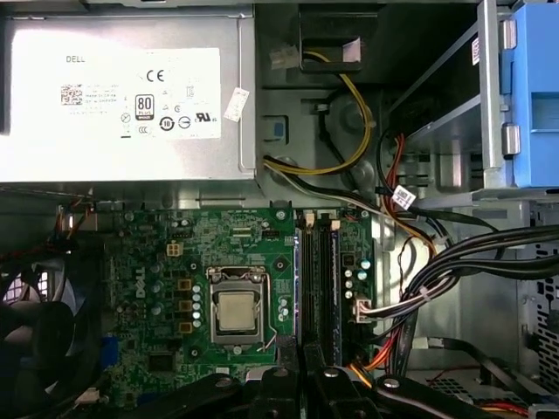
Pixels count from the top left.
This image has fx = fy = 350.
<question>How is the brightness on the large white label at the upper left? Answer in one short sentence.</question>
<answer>The label is very bright and looks washed out in places.</answer>
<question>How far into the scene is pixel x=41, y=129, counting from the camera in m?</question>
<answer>Roughly 0.160 meters.</answer>
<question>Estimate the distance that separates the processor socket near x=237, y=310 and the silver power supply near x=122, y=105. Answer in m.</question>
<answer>Roughly 0.191 meters.</answer>
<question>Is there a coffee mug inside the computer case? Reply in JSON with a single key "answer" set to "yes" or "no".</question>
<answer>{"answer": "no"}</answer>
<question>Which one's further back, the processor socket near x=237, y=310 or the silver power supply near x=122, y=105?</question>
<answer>The processor socket.</answer>
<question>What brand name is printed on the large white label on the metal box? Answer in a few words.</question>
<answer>The name DELL</answer>
